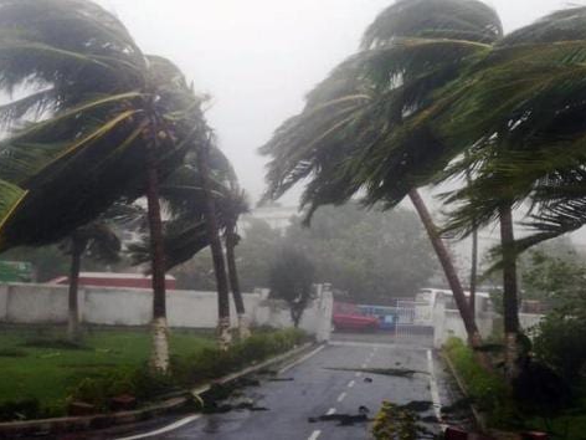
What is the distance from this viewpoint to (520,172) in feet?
22.7

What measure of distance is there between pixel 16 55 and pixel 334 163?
606 centimetres

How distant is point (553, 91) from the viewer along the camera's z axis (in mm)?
7377

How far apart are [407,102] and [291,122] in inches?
289

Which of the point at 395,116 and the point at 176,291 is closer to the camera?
the point at 395,116

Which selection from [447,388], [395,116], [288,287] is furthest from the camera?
[288,287]

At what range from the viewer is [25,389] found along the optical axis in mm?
13472

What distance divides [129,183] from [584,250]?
55.9m

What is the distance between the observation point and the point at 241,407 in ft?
45.1

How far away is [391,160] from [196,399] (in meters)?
6.18

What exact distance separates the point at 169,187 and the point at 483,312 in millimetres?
19256

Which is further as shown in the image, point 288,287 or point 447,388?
point 288,287

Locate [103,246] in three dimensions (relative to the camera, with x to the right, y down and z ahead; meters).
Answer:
(-6.18, 0.87, 25.48)

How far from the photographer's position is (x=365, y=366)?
24.3 metres

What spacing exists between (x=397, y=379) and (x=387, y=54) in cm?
1175

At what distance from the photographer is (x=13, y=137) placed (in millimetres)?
12989

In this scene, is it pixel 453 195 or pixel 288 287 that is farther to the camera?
pixel 288 287

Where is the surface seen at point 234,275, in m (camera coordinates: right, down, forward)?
(-1.82, 1.71, 23.97)

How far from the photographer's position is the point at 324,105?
16658 millimetres

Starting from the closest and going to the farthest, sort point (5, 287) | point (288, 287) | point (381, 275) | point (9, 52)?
point (9, 52), point (5, 287), point (288, 287), point (381, 275)

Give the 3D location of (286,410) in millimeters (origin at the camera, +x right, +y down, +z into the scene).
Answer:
(-118, 3348, 13535)

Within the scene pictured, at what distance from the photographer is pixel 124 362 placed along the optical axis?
1927cm

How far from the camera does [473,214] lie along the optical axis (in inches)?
281
